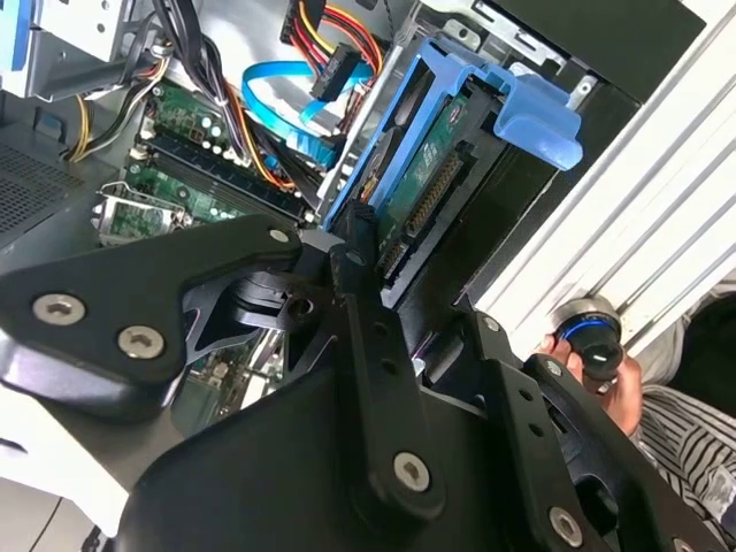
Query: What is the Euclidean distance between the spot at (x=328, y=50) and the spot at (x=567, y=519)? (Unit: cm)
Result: 18.7 cm.
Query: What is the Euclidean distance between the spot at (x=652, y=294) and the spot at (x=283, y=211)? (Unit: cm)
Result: 36.8 cm.
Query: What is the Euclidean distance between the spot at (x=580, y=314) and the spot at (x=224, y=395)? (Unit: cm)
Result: 36.1 cm.
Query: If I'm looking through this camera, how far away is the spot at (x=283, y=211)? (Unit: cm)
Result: 38.2 cm.
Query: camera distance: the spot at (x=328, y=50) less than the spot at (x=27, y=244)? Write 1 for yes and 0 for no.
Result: 1
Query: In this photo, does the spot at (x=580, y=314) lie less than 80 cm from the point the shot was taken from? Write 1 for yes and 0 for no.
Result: 1
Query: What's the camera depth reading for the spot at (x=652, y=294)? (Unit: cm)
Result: 45.0 cm.
